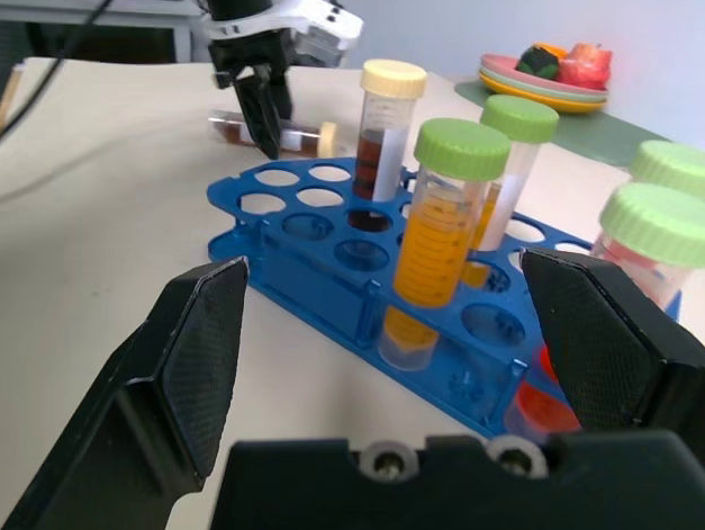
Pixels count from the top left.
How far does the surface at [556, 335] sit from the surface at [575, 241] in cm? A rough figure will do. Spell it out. Twenty centimetres
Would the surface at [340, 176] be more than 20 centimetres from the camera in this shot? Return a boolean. True
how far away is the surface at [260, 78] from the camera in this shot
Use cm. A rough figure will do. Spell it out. Thirty-five centimetres
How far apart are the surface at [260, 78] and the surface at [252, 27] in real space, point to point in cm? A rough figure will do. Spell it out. Four centimetres
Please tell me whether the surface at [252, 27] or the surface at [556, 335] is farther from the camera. The surface at [252, 27]
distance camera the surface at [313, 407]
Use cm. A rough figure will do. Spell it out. Twenty centimetres
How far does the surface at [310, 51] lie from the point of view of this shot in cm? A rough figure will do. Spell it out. Thirty-four centimetres
